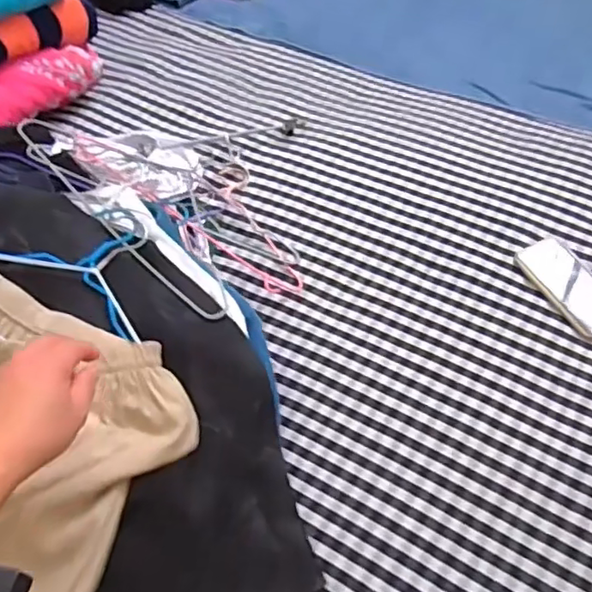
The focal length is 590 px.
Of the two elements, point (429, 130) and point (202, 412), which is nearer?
point (202, 412)

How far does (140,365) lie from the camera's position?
62.1 centimetres

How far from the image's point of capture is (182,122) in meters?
1.101

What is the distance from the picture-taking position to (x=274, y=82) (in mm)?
1153

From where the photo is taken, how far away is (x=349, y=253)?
0.883m

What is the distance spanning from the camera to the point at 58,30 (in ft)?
3.503

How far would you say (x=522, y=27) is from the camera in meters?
1.225

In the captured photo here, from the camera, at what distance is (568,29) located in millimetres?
1210

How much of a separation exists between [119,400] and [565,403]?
520 millimetres

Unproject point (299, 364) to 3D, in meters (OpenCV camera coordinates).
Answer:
(0.006, 0.091, 0.780)

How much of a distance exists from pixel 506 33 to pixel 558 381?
817 millimetres

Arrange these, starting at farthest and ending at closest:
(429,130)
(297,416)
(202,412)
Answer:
(429,130), (297,416), (202,412)

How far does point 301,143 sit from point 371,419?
53.5cm

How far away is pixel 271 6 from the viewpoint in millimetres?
1346

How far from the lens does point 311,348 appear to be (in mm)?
786

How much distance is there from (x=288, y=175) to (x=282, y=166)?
0.075 feet

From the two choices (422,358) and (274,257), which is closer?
(422,358)

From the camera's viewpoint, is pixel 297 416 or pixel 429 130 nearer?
pixel 297 416

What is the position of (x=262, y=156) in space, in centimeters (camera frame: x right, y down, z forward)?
(-5.4, -23.7, 102.5)

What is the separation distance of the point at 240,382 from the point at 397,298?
11.09 inches

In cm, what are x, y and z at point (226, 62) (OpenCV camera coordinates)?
(-13.2, -46.1, 120.3)

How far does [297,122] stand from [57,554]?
0.794 meters

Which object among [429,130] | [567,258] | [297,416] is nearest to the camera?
[297,416]
